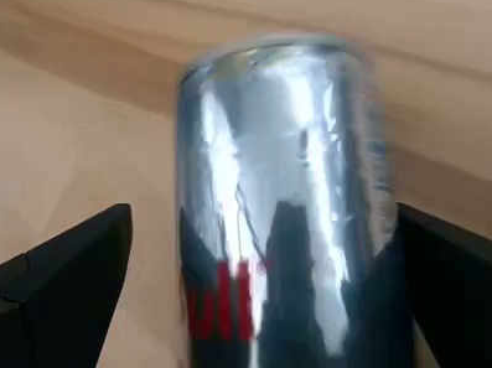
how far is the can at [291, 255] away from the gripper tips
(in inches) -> around 1.1in
